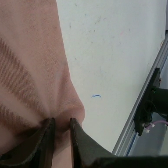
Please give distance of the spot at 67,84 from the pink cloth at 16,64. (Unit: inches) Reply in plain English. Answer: The estimated distance from the pink cloth at 16,64 to the spot at 67,84 is 2.2 inches.
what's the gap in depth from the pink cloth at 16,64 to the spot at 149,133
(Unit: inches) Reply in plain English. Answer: How much farther the spot at 149,133 is than the pink cloth at 16,64 from the camera: 17.6 inches.
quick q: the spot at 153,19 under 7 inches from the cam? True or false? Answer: False
